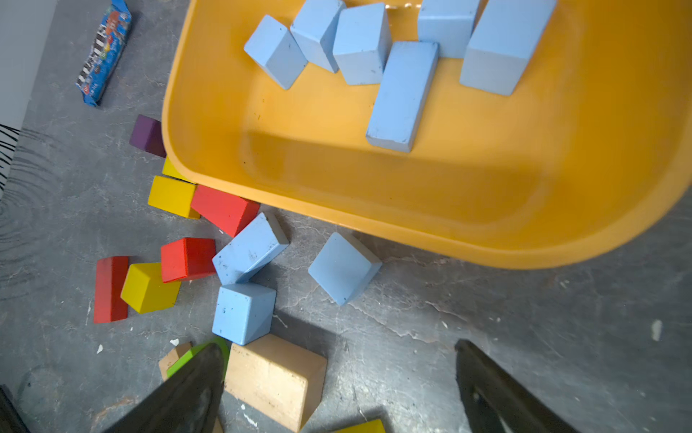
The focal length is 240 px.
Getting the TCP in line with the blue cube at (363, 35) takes one inch right and four inches up.
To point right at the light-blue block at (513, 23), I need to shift three inches right and four inches up.
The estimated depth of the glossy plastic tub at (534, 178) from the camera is five inches.
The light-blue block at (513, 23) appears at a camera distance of five inches.
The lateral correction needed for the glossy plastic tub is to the right.
